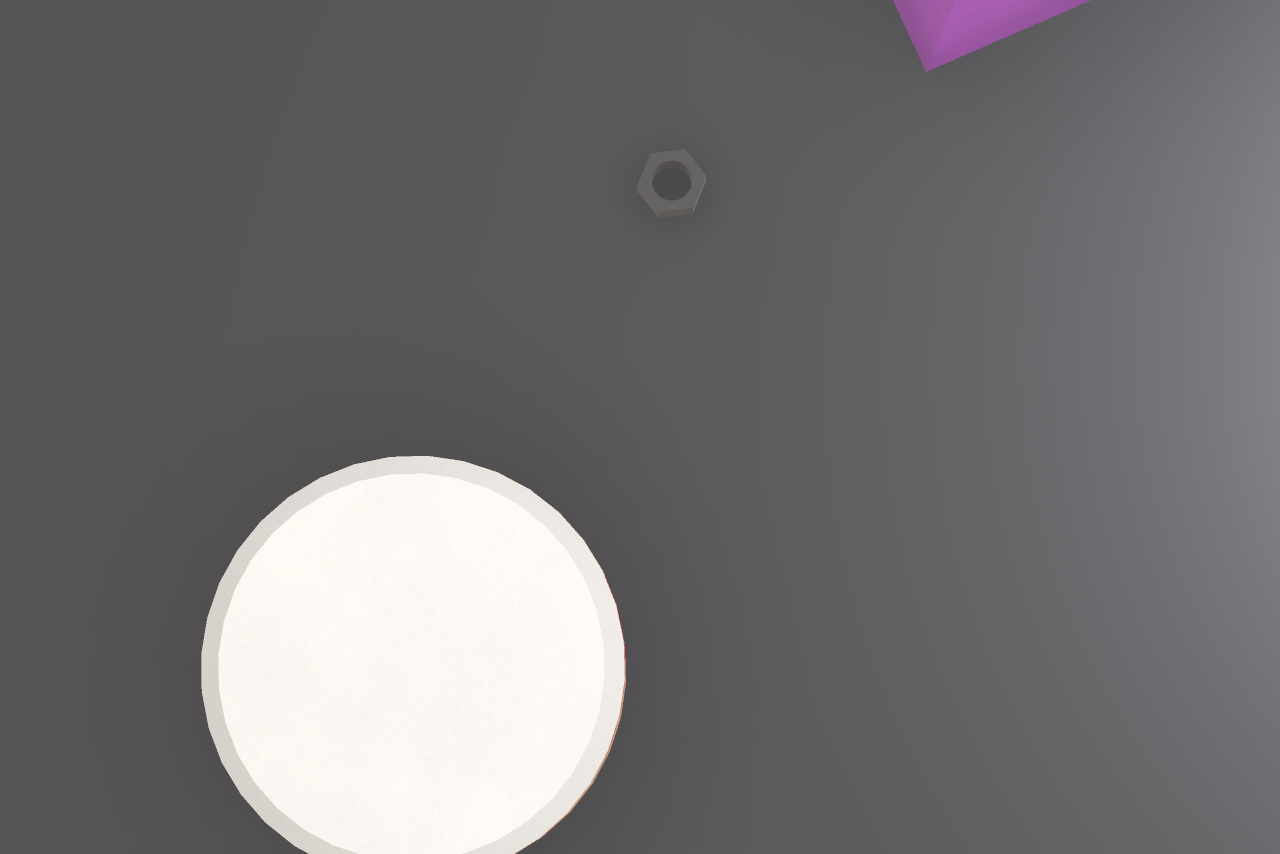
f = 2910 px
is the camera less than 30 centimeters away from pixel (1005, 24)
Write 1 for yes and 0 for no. 0
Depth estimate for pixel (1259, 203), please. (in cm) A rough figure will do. About 63 centimeters
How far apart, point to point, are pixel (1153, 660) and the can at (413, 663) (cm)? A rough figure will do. About 16 centimeters
